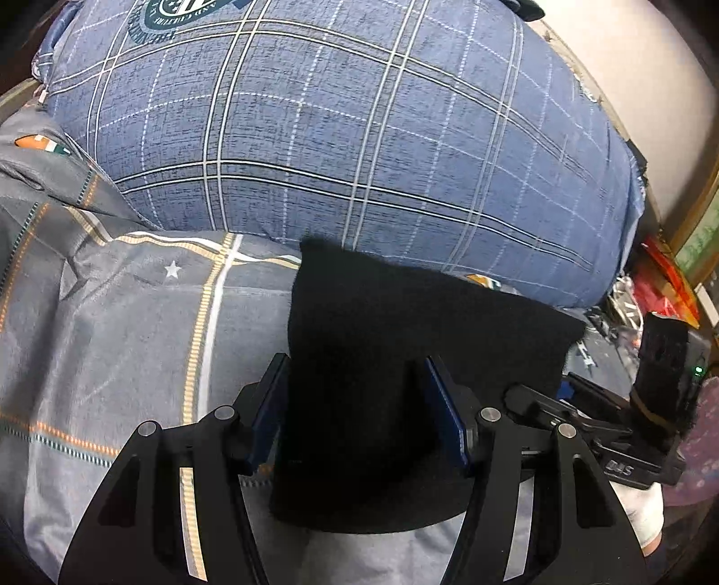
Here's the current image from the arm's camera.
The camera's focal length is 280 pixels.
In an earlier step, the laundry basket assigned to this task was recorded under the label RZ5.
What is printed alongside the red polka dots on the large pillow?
The large pillow does not have red polka dots; it is blue with a plaid pattern of pale and dark lines.
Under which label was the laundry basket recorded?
RZ5
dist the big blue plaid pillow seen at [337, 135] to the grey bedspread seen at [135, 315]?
~24.6 cm
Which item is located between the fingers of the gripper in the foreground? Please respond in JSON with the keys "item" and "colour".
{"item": "cloth", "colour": "black"}
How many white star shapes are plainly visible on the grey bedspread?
One star
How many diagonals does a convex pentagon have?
A convex pentagon has five diagonals.
